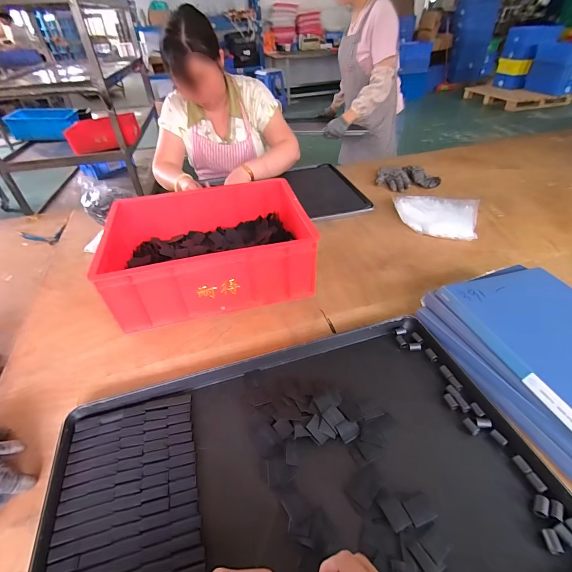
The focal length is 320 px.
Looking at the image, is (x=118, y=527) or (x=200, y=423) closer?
(x=118, y=527)

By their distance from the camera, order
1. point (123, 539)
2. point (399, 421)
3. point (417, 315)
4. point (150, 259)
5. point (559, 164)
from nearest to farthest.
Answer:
point (123, 539) < point (399, 421) < point (417, 315) < point (150, 259) < point (559, 164)

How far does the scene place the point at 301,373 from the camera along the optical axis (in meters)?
0.526

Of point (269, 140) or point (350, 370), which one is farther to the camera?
point (269, 140)

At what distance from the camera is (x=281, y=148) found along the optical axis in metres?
1.062

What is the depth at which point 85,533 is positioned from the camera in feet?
1.217

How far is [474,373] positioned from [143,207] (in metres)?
0.735

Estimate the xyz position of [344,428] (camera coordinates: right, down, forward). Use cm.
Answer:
(8.2, 20.1, 45.2)

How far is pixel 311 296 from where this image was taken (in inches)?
26.61

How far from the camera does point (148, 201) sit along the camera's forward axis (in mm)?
727

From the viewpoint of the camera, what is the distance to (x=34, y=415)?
0.501 meters

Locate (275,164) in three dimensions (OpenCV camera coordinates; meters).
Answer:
(-0.034, -0.400, 1.047)

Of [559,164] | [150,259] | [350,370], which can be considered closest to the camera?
[350,370]

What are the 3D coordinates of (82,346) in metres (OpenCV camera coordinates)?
(-0.385, 0.114, 0.607)

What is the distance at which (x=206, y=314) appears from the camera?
636mm

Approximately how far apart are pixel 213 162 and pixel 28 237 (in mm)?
628

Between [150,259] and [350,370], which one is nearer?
[350,370]

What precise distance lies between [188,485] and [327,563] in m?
0.186

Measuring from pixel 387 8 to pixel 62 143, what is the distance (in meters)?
2.252

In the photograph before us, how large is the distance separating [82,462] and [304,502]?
29.8cm

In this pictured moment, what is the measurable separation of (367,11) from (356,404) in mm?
1538

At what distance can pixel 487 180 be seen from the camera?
102.6cm

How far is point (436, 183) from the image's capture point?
1036 millimetres
